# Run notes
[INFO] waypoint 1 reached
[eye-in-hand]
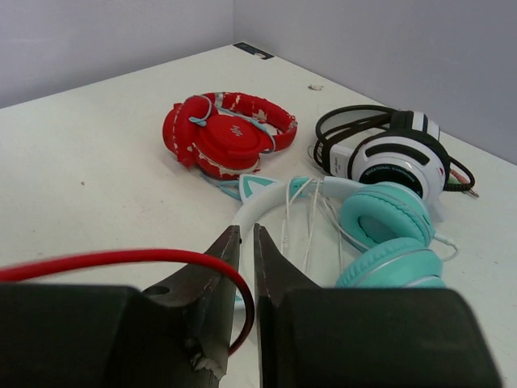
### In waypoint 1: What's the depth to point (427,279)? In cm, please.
23.5

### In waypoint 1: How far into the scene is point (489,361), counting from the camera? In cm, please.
3.2

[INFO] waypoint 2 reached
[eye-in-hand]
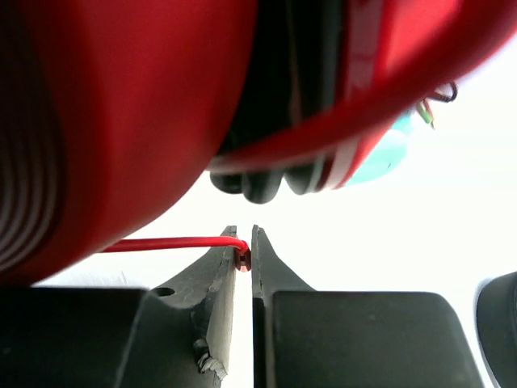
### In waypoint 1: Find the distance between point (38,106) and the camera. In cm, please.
50.9

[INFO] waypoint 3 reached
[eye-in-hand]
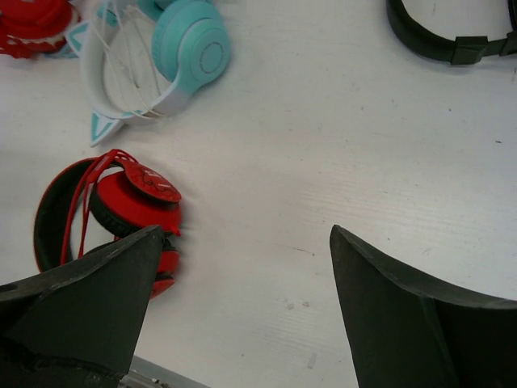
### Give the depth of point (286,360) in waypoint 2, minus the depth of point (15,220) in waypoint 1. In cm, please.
-31.0

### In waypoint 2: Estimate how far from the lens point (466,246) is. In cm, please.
36.2

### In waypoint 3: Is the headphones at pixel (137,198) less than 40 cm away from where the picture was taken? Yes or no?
Yes.

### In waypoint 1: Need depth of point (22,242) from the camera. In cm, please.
32.4

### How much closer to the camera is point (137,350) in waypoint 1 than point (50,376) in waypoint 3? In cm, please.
3.5

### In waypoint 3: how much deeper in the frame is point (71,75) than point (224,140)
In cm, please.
7.4

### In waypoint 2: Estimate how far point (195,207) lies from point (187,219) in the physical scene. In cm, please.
1.1

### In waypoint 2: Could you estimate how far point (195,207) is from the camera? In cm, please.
21.7

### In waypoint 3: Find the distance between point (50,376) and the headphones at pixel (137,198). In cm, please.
22.8

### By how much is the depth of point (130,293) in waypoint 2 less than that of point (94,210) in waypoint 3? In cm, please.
25.6

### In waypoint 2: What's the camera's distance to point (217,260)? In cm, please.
9.8

